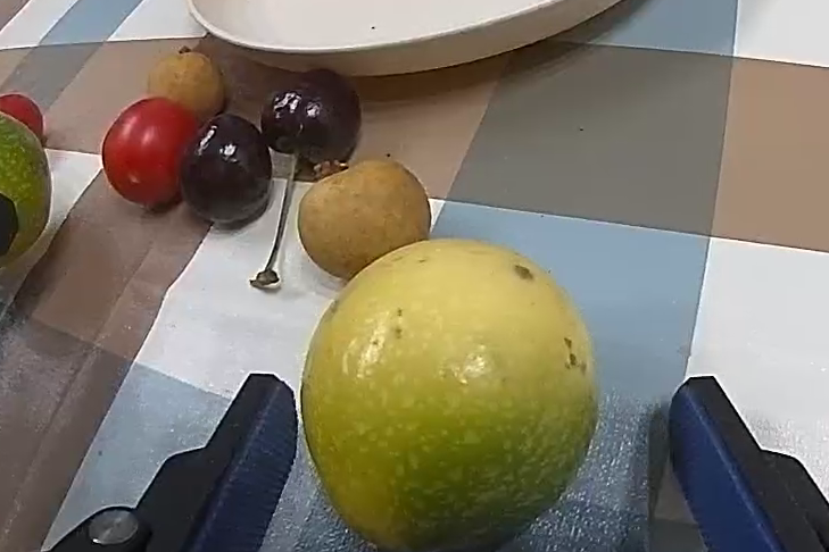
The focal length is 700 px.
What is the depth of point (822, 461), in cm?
11.3
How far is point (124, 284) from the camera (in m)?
0.18
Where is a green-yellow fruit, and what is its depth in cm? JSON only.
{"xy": [449, 386], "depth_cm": 9.0}
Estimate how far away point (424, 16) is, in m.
0.22
